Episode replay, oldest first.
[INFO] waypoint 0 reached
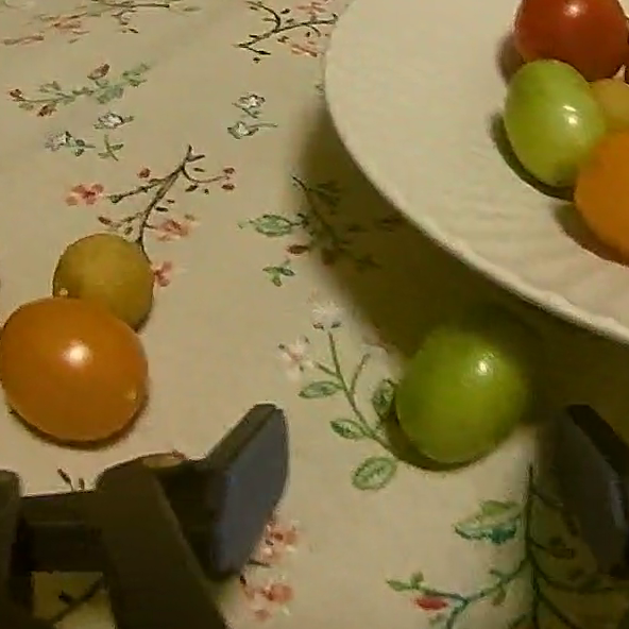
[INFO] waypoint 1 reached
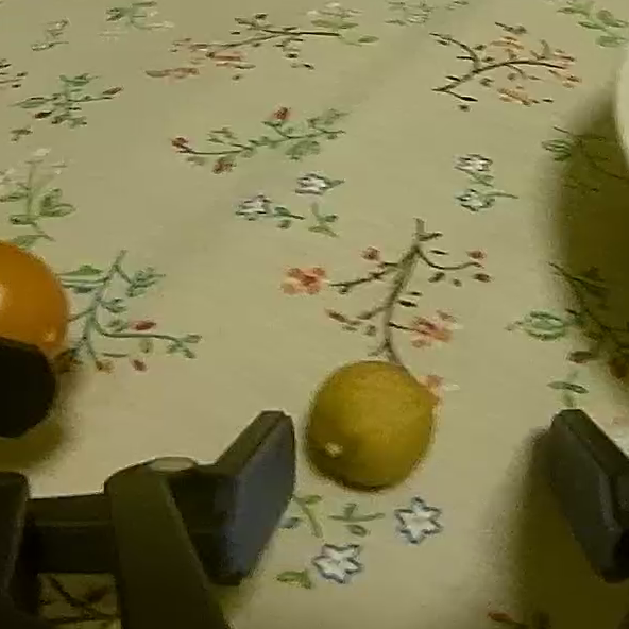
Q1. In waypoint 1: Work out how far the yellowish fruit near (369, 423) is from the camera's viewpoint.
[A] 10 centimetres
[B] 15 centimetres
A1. B

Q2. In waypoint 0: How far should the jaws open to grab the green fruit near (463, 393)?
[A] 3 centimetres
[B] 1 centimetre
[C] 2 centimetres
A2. A

